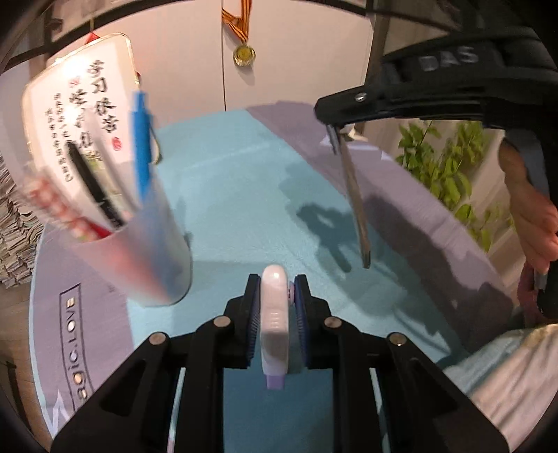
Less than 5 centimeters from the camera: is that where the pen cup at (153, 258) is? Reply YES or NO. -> NO
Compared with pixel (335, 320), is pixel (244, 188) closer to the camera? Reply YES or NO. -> NO
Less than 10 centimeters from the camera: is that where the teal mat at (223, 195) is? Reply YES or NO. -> NO
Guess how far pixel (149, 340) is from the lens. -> 6.1 centimeters
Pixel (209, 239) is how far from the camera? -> 19.6 centimeters
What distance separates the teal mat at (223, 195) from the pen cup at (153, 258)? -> 13.3 centimeters
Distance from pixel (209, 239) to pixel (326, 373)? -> 15.4 centimeters
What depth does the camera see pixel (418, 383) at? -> 4.5 centimeters
